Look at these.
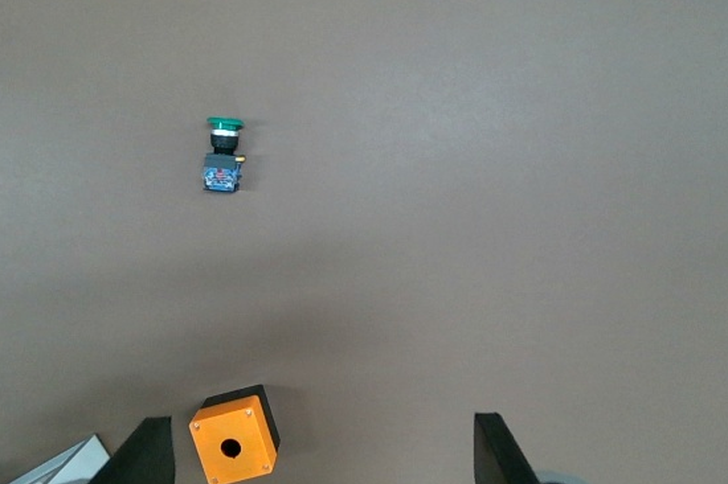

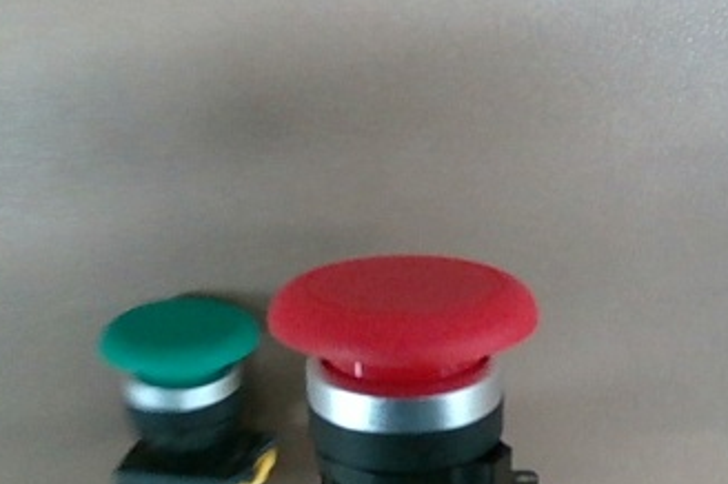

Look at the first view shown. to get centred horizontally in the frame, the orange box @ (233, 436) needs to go right.
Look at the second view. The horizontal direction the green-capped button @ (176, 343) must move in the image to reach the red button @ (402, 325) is right.
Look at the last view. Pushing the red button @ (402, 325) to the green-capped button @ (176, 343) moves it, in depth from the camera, farther
